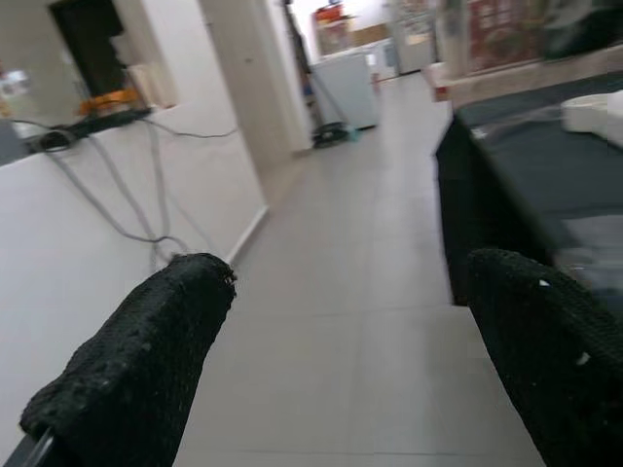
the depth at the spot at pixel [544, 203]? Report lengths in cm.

39.2 cm.

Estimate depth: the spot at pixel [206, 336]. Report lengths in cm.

8.9 cm.

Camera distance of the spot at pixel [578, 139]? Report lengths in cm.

52.1 cm.

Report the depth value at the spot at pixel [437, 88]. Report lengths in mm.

1164 mm.

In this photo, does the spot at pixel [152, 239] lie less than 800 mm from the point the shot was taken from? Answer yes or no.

No.

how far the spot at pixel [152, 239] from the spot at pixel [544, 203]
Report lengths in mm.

1234 mm.

